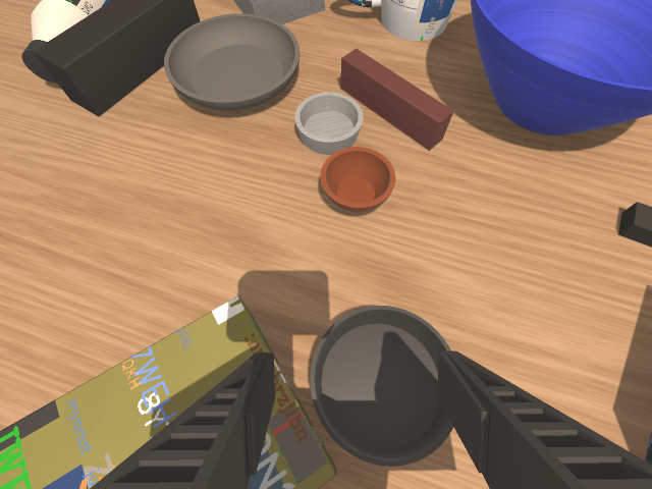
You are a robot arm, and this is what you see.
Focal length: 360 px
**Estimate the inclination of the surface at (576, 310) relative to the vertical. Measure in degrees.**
about 90 deg

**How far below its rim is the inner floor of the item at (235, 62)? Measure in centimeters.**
about 2 cm

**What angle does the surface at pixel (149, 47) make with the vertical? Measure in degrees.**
about 0 deg

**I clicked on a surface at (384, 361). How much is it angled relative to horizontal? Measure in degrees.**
about 0 deg

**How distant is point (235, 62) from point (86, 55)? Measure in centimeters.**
about 11 cm

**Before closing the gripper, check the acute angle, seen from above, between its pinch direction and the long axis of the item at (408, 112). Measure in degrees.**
about 46 deg

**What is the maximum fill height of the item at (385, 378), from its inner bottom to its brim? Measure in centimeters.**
about 2 cm

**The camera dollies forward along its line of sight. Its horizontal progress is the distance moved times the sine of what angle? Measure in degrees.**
about 27 deg

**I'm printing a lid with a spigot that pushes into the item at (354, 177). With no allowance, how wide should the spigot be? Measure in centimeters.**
about 4 cm

